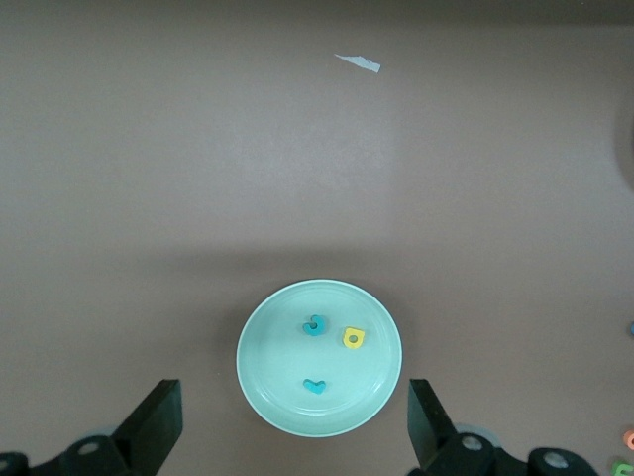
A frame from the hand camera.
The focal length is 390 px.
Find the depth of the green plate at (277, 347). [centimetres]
47.0 cm.
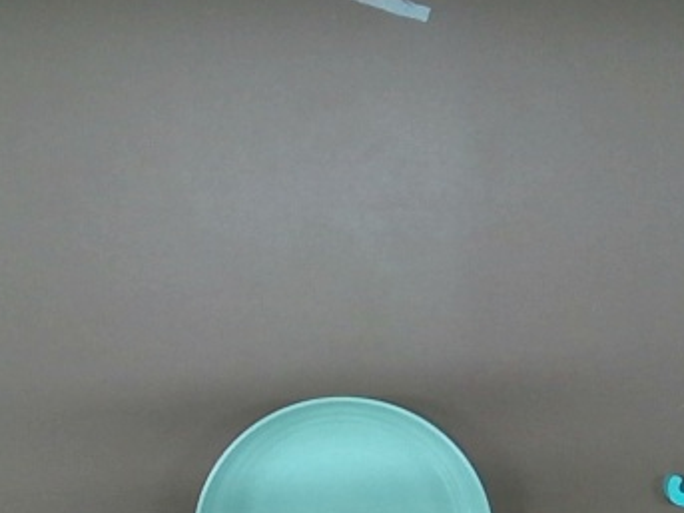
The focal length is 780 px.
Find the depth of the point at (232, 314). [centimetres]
51.8 cm.
